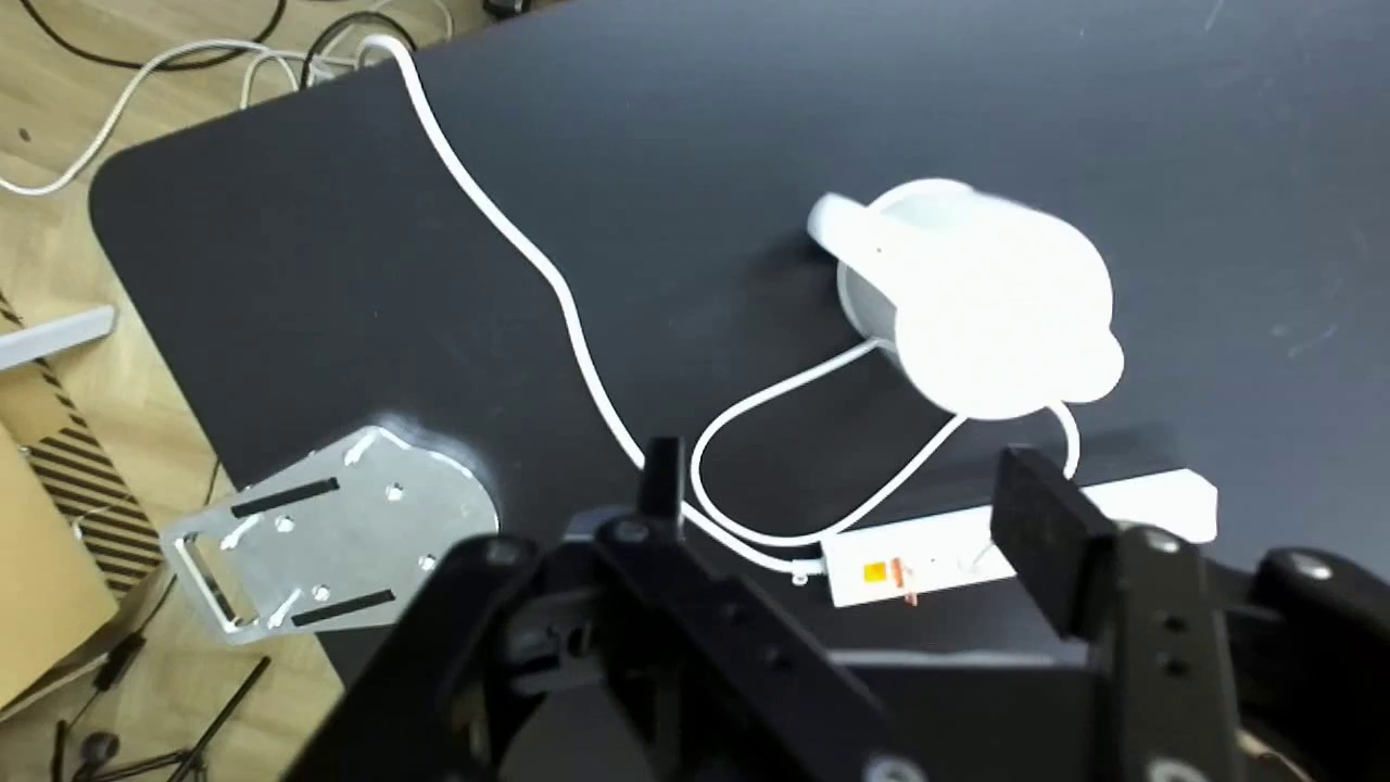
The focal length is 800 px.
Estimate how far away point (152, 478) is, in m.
1.500
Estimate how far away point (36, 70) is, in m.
1.279
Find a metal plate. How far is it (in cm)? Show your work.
Position in the image: (330, 539)
Endpoints: (295, 464), (378, 624)
Size in the image = sqrt((378 - 295)^2 + (624 - 464)^2) = 180 px
Physical size ≈ 16.1 cm
Depth = focal length * physical size / size in the image = 800 * 16.1 / 180 = 71.6 cm
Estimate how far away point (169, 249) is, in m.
0.614
